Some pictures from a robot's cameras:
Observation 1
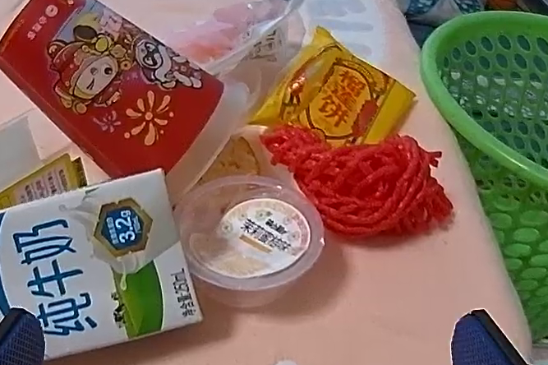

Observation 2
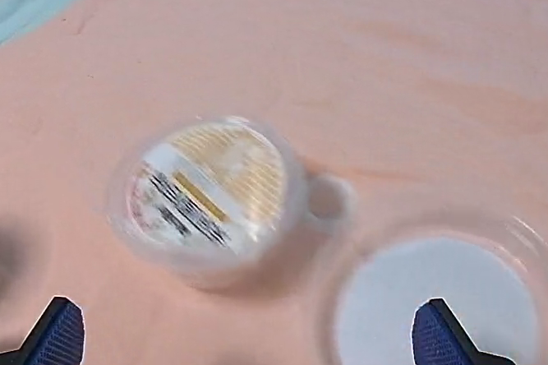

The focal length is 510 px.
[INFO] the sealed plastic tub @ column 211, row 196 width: 6.4 cm
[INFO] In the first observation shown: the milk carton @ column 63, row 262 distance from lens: 18.6 cm
